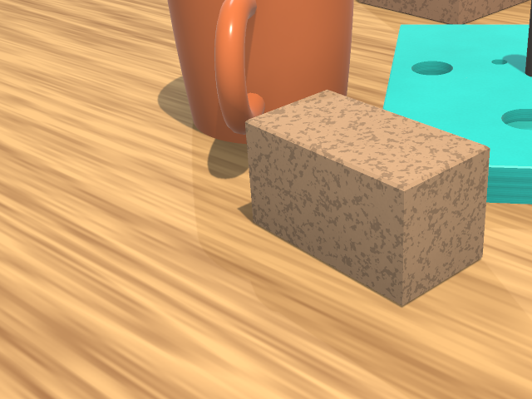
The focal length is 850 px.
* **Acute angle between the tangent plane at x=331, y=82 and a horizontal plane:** 84°
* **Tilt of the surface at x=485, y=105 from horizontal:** 0°
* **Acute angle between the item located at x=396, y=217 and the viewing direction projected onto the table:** 38°
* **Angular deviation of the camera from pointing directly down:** 61°
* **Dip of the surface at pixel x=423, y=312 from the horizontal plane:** 0°
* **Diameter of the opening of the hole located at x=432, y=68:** 1.7 centimeters
